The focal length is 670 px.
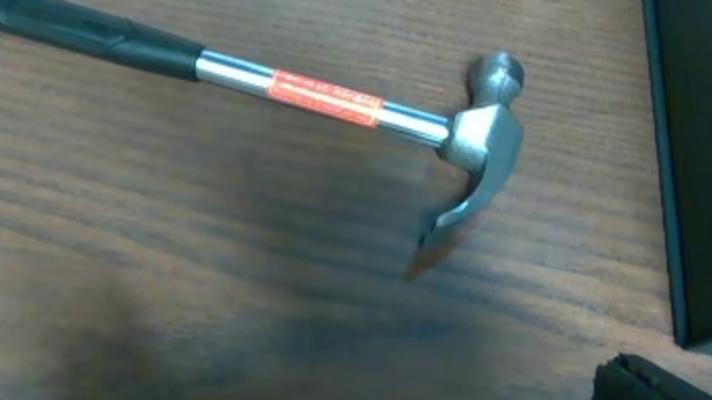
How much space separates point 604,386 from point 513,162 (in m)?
0.115

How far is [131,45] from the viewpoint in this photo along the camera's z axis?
7.91 inches

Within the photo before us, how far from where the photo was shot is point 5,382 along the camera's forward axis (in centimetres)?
16.5

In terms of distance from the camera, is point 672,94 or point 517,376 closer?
point 517,376

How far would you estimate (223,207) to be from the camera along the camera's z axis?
194 millimetres

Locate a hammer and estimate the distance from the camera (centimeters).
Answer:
(272, 92), 20.3 centimeters

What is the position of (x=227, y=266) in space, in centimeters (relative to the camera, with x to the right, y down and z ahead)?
(-3.7, 1.9, 18.7)

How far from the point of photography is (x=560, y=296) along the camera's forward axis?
0.198m

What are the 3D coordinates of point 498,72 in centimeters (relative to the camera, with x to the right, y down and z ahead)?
(4.4, -4.0, 21.1)

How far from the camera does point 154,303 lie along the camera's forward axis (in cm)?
18.0

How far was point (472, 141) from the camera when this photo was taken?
20.0 cm

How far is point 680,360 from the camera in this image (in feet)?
0.642

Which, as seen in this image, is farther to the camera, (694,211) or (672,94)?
(672,94)

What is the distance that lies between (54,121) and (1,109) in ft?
0.059

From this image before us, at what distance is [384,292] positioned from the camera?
19.1cm

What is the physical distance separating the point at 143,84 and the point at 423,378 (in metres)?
0.123

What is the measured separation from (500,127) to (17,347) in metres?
0.150

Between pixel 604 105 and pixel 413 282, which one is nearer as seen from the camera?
pixel 413 282
